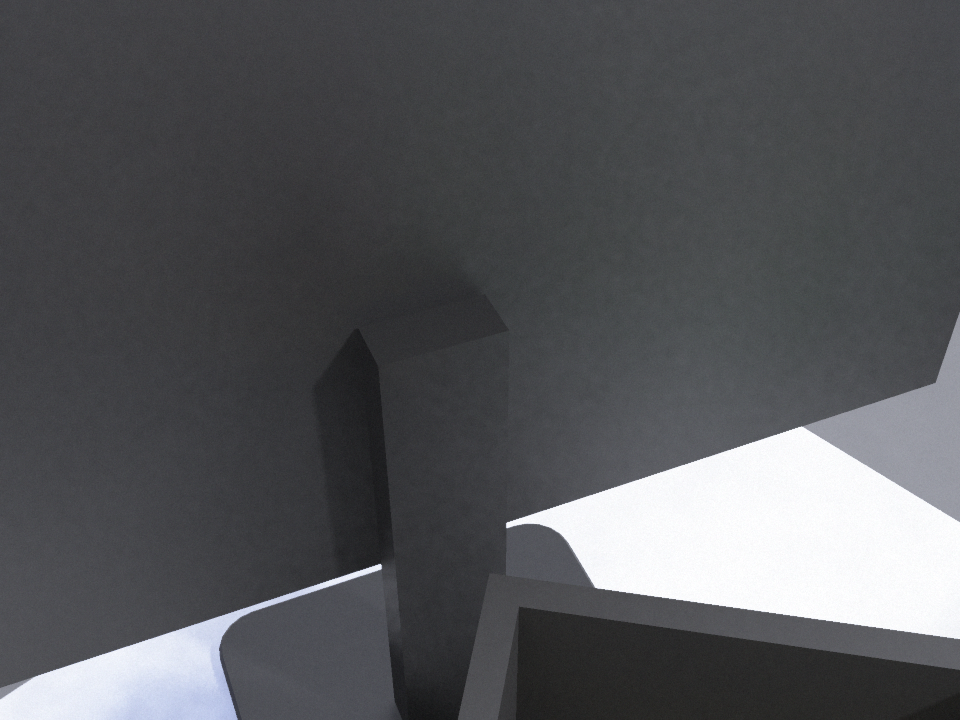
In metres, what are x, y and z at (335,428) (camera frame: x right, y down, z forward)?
(-0.062, 0.029, 0.509)

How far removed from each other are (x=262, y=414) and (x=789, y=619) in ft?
0.73

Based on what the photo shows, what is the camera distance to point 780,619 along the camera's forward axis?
44.3cm

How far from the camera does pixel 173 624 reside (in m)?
0.55

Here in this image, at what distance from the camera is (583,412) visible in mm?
567

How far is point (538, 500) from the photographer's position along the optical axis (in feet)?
1.96

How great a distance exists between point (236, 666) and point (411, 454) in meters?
0.25

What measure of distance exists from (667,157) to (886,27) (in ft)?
0.34

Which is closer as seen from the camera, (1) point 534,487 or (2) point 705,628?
(2) point 705,628

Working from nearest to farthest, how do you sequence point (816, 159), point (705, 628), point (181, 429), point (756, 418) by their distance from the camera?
1. point (705, 628)
2. point (181, 429)
3. point (816, 159)
4. point (756, 418)

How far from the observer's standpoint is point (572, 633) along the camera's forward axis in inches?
17.86

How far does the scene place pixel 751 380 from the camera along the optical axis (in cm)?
60.3

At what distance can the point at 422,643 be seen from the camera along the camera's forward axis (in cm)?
58.8

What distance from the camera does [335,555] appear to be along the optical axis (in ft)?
1.84

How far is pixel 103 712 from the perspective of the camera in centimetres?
66.4

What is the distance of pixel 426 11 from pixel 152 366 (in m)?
0.17

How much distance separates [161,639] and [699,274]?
1.266 feet

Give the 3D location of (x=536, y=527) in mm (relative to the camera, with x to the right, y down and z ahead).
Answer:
(35, 105, 749)

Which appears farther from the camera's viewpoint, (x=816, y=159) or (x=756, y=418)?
(x=756, y=418)

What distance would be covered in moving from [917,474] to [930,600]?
3.638ft

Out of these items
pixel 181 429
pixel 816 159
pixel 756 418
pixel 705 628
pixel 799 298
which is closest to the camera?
pixel 705 628

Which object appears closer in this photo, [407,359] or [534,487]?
[407,359]

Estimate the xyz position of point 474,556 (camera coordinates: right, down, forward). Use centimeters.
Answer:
(-0.3, 9.2, 56.0)
